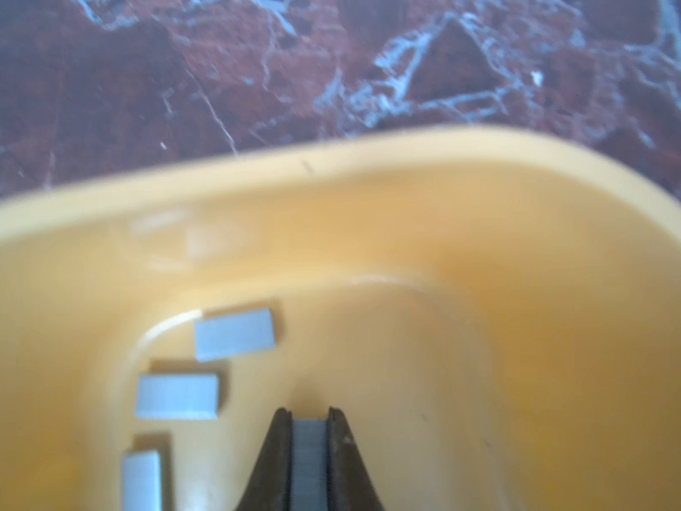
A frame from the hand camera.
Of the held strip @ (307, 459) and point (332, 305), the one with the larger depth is point (332, 305).
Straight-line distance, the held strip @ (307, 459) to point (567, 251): 0.079 metres.
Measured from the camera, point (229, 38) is 0.125 metres away.
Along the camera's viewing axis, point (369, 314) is 0.108 metres out.
